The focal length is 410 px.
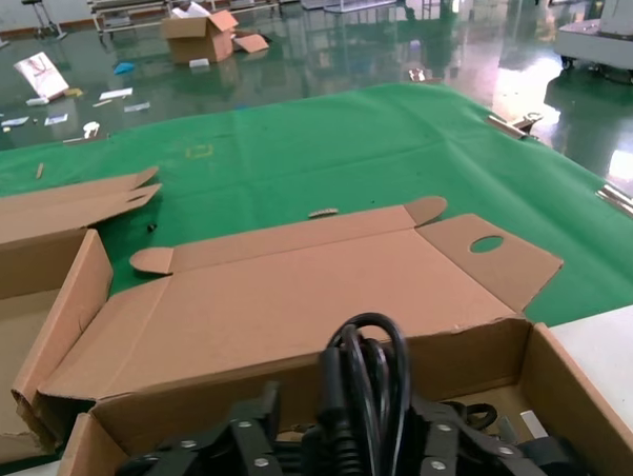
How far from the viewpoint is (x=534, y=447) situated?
19.1cm

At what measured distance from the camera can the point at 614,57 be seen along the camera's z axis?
2.578m

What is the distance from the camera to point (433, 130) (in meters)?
0.585

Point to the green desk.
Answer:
(295, 154)

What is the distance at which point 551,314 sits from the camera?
303 millimetres

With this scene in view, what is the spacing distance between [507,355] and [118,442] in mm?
230

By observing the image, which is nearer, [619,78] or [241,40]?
[619,78]

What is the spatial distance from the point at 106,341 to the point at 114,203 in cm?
25.7

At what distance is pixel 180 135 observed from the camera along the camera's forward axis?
2.195ft

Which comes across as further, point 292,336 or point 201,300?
point 201,300

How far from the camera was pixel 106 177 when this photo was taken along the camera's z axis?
1.862ft

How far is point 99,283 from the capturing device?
35.0cm

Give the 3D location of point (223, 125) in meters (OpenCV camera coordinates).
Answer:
(-0.154, -0.185, 0.682)

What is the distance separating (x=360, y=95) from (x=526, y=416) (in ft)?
2.037

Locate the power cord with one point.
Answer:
(364, 390)

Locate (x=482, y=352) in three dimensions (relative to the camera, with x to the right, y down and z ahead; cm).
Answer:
(9.7, 6.7, 24.0)

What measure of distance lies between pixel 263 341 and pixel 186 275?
143mm

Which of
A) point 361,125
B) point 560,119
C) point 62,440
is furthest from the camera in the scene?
point 560,119

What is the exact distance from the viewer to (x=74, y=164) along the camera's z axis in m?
0.614
